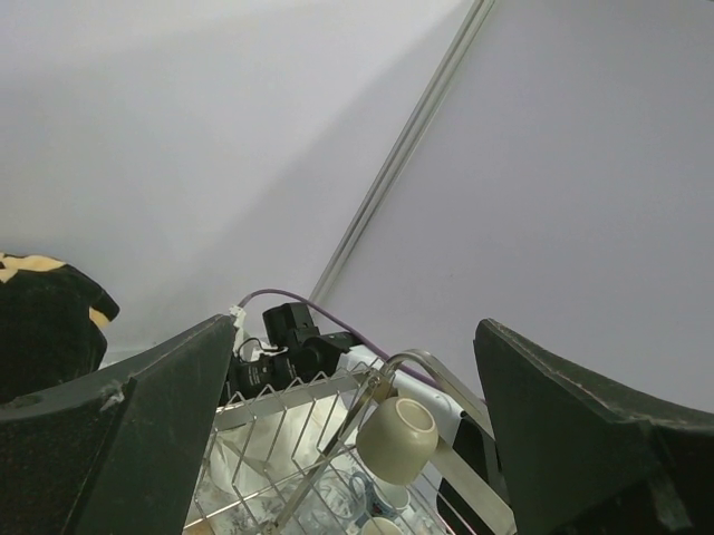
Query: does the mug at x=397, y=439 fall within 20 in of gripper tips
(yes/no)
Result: yes
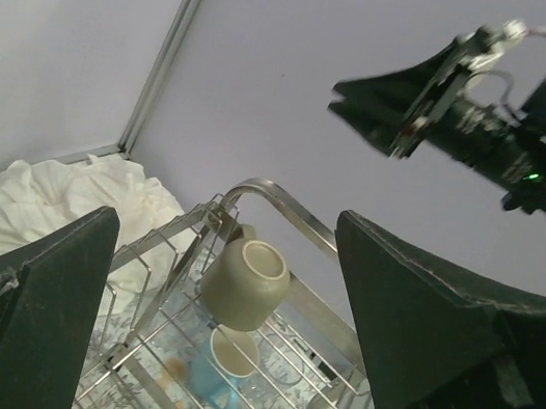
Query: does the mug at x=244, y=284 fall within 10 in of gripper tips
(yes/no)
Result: yes
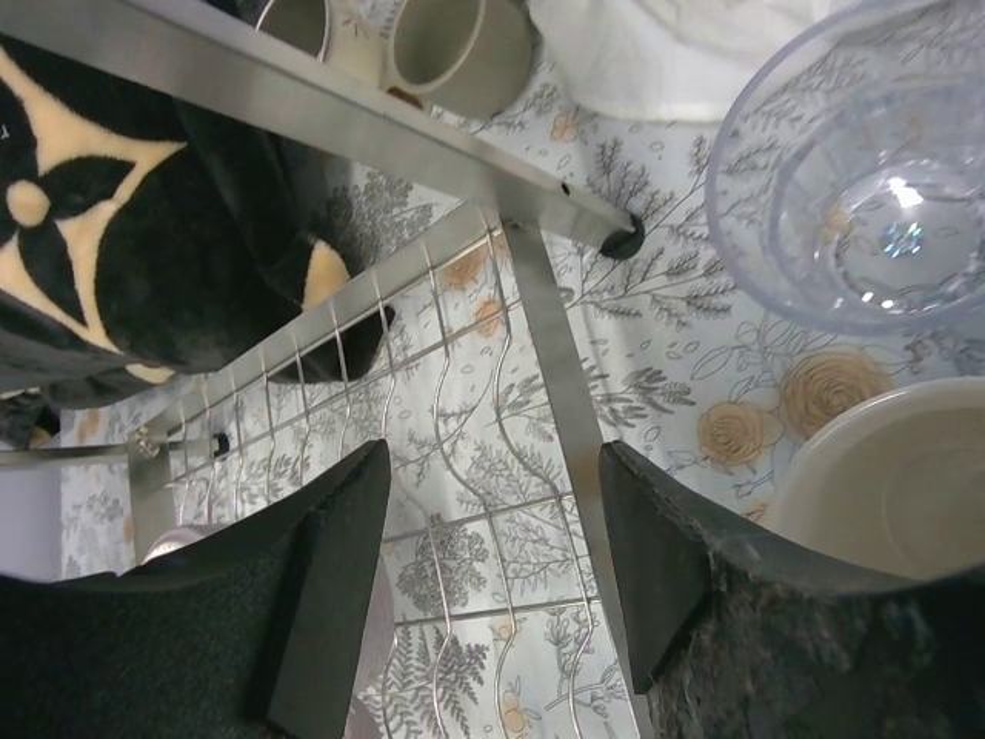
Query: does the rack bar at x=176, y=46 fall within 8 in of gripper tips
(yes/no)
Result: yes
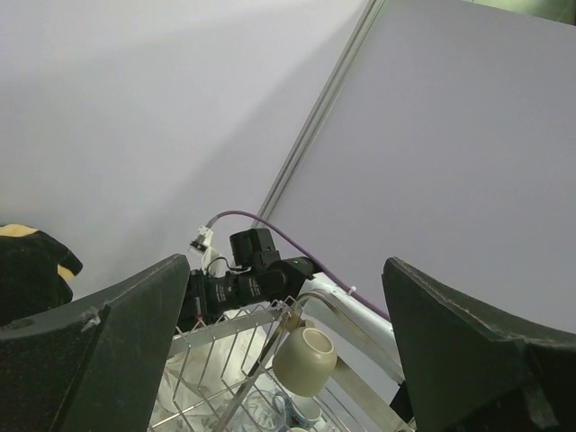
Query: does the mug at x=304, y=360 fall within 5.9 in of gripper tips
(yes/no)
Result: no
